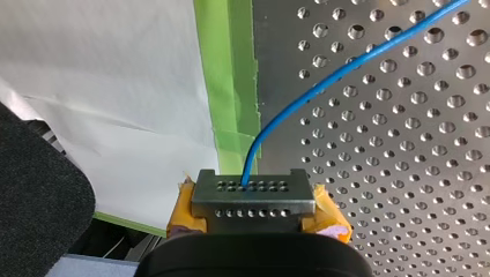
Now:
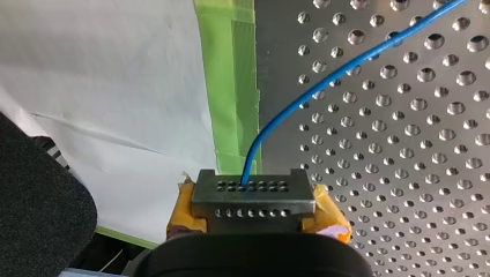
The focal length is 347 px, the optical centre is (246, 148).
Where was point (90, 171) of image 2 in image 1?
[86, 155]
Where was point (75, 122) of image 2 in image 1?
[69, 104]
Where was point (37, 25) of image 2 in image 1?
[24, 0]
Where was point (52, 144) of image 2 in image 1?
[47, 129]
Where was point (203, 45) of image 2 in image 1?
[197, 12]
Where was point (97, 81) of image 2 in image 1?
[88, 58]
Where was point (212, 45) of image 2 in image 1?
[206, 11]
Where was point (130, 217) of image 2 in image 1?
[128, 201]
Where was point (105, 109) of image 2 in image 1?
[98, 87]
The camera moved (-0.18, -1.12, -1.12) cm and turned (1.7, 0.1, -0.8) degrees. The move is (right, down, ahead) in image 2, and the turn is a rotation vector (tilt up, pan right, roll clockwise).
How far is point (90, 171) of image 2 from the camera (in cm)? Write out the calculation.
In image 1: (86, 155)
Lens distortion: small
Without the rotation = (86, 155) rotated by (-1.7, -0.1, 0.8) degrees = (85, 163)
Shift in y = 163 − 171 = -8 px, too small to triangulate
Depth by eye ≈ 46.2 cm
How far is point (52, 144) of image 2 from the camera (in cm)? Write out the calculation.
In image 1: (47, 129)
Lens distortion: small
Without the rotation = (47, 129) rotated by (-1.7, -0.1, 0.8) degrees = (47, 137)
Shift in y = 137 − 144 = -7 px, too small to triangulate
Depth by eye ≈ 48.1 cm
